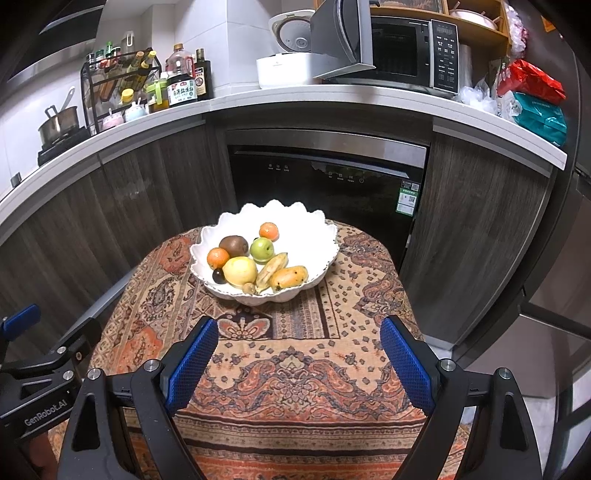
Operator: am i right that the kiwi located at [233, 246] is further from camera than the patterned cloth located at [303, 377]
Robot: yes
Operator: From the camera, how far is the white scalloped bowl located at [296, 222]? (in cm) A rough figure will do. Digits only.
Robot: 52
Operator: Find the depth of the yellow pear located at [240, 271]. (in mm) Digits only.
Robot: 385
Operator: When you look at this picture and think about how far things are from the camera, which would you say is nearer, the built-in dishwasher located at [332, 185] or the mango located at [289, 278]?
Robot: mango
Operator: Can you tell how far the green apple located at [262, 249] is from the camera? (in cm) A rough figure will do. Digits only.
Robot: 44
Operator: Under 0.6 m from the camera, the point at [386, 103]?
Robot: yes
